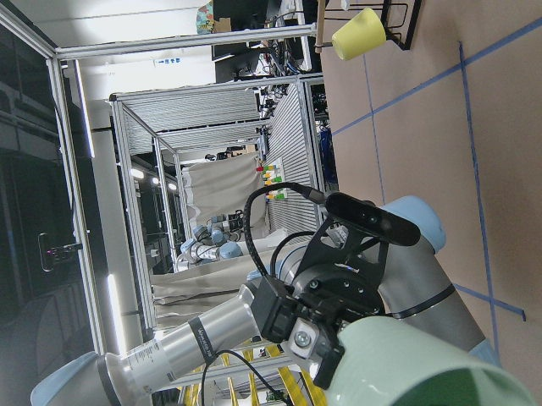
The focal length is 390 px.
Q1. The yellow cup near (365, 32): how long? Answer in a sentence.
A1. At full length, the yellow cup near (365, 32) measures close to 92 mm.

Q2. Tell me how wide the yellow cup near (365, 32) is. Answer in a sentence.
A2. Width-wise, the yellow cup near (365, 32) comes in at 65 mm.

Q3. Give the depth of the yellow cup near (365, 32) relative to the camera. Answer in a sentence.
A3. The estimated depth of the yellow cup near (365, 32) from the camera is 735 mm.

